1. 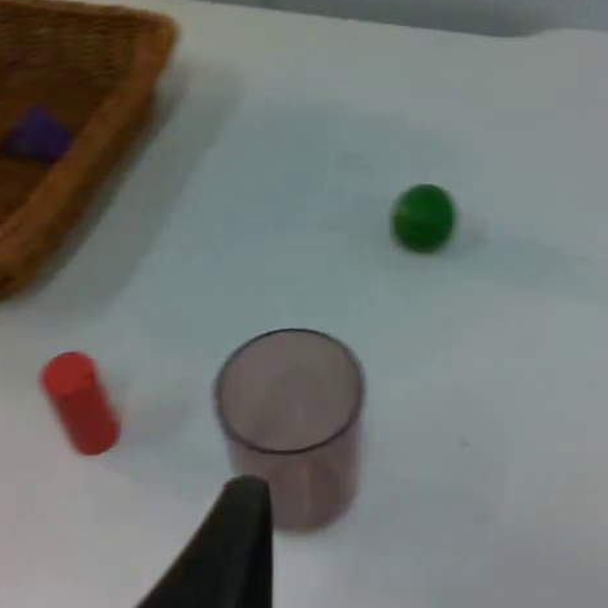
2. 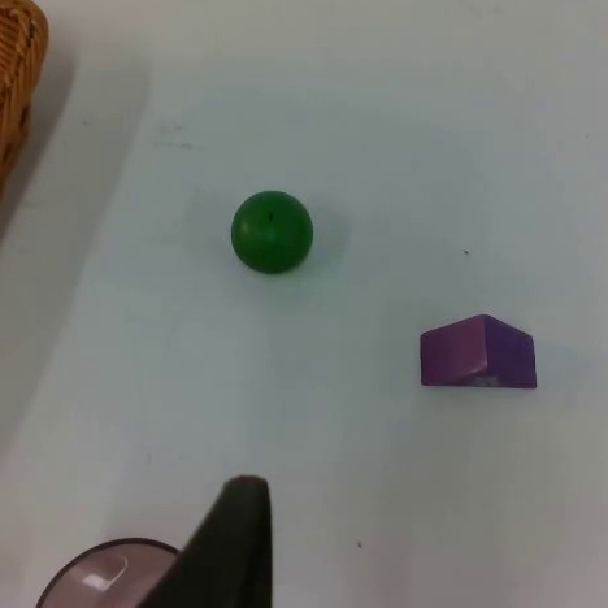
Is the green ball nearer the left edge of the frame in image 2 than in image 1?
Yes.

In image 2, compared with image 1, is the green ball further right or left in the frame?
Left.

